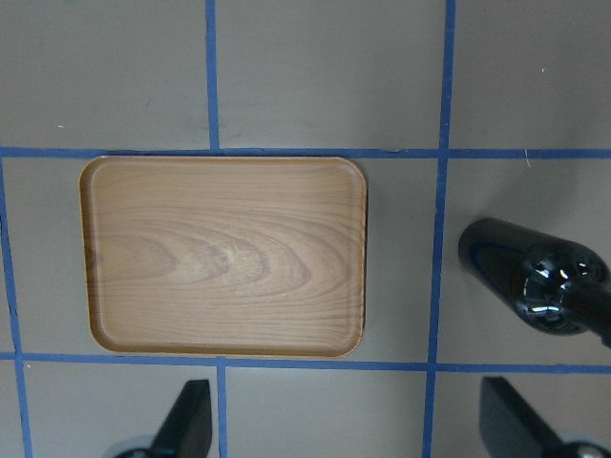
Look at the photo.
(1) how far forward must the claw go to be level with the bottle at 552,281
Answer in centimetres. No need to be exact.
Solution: 16 centimetres.
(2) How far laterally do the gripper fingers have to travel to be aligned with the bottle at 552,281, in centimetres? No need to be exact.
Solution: 16 centimetres right.
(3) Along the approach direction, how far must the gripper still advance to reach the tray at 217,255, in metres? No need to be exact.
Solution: 0.33 metres.
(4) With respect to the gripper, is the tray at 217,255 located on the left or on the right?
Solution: Left.
